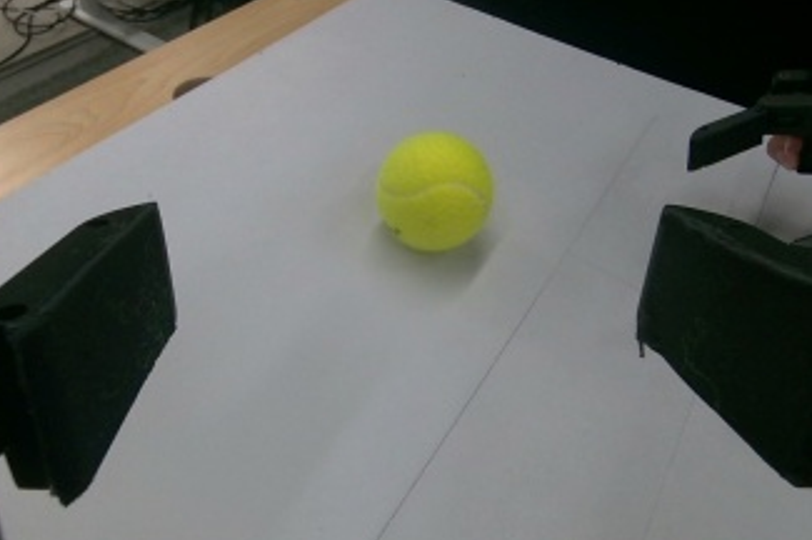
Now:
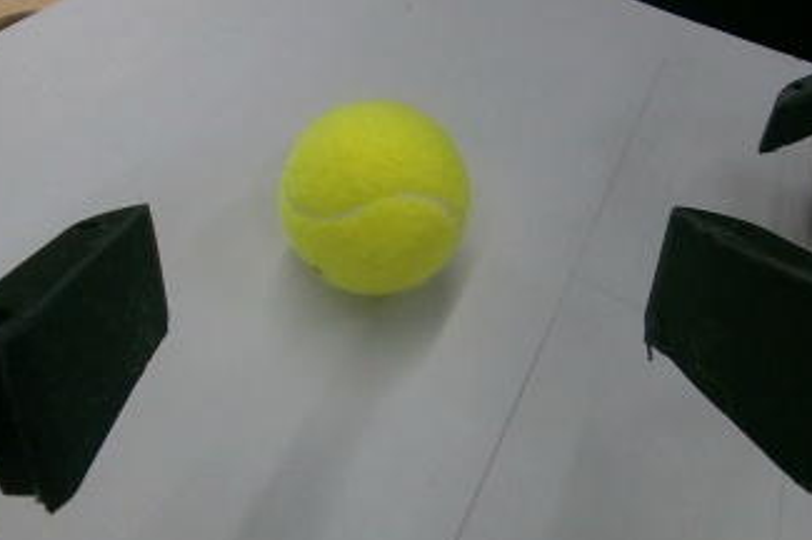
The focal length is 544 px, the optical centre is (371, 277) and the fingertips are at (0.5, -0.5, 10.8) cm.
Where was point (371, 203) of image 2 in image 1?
[432, 187]
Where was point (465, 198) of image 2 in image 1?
[490, 190]
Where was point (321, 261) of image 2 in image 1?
[399, 224]
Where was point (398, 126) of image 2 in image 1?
[449, 144]
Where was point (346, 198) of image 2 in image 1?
[417, 184]
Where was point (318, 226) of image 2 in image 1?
[399, 201]
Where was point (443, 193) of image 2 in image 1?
[475, 184]
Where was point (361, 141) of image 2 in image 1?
[427, 152]
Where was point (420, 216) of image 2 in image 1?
[460, 196]
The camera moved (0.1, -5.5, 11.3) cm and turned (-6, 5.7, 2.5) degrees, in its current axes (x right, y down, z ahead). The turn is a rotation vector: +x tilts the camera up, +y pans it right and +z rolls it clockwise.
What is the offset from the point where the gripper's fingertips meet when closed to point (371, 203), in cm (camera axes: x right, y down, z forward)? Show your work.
Same point in image 1: (432, 187)
Lens distortion: small
Without the rotation = (432, 187) rotated by (6, -5.7, -2.5) degrees = (373, 126)
Parallax in y = 126 - 203 = -77 px
Pixels from centre = 126 - 277 = -151 px
Depth = (focal length × move down - pixels from centre × move ahead) / parallax = (544 × (-5.5) - (-151) × 11.3) / (-77) = (-2992 - (-1706.3)) / (-77) = -1285.7 / (-77) = 16.7 cm
Right of the camera = (x - centre x) × depth / focal length = (371 - 371) × 16.7 / 544 = 0.0 cm
Down from the camera = (y - centre y) × depth / focal length = (203 - 277) × 16.7 / 544 = -2.3 cm
Offset = (right, down, depth) - fingertips = (0.0, -2.3, 16.7) - (0.5, -0.5, 10.8) = (-0.5, -1.8, 5.9) cm
Between the fingers? no
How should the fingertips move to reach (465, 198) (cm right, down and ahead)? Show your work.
Same point in image 1: (490, 190)
Lens distortion: small
Without the rotation = (490, 190) rotated by (6, -5.7, -2.5) degrees = (431, 128)
Parallax in y = 128 - 198 = -70 px
Pixels from centre = 128 - 277 = -149 px
Depth = (focal length × move down - pixels from centre × move ahead) / parallax = (544 × (-5.5) - (-149) × 11.3) / (-70) = (-2992 - (-1683.7)) / (-70) = -1308.3 / (-70) = 18.7 cm
Right of the camera = (x - centre x) × depth / focal length = (465 - 371) × 18.7 / 544 = 3.2 cm
Down from the camera = (y - centre y) × depth / focal length = (198 - 277) × 18.7 / 544 = -2.7 cm
Offset = (right, down, depth) - fingertips = (3.2, -2.7, 18.7) - (0.5, -0.5, 10.8) = (2.7, -2.2, 7.9) cm
Between the fingers? no
